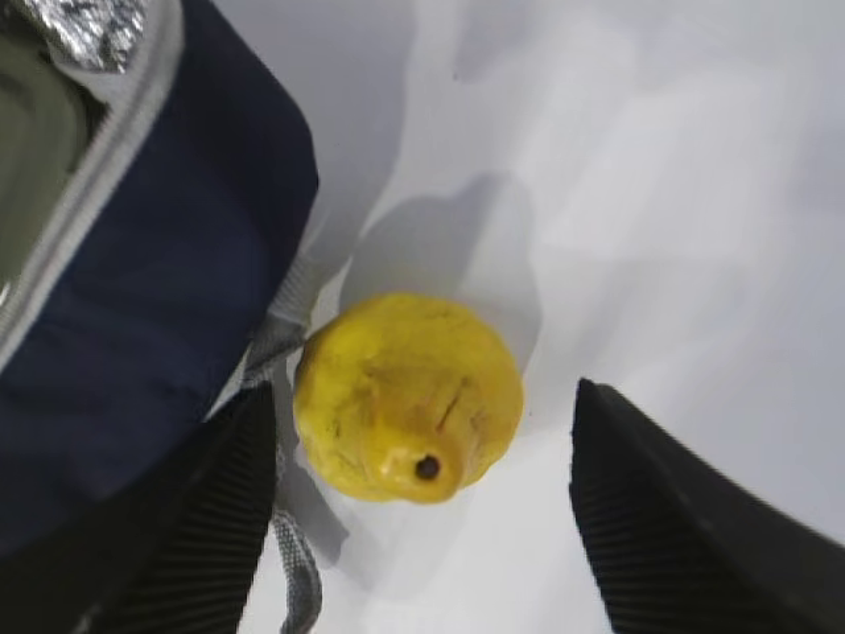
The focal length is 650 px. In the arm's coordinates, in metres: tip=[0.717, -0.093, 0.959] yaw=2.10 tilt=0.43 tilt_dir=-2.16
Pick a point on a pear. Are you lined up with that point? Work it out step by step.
Pear: pixel (407, 395)
Where the gripper would land: (472, 355)
Error right in the image ≈ -0.017 m
Error up in the image ≈ -0.009 m
Image right, in the arm's axes = (cos(yaw), sin(yaw)) = (cos(2.10), sin(2.10)) = (-0.505, 0.863)
Image up, in the arm's axes = (-sin(yaw), cos(yaw)) = (-0.863, -0.505)
Move = error right × image right + error up × image up = -0.017 × (-0.505, 0.863) + (-0.009) × (-0.863, -0.505) = (0.016, -0.010) m
New position = tip + move = (0.717, -0.093) + (0.016, -0.010) = (0.733, -0.103) m
Length of the move = √(0.016² + (-0.010)²) = 0.019 m
Lined up (within 0.02 m)? 0.019 < 0.02, so yes
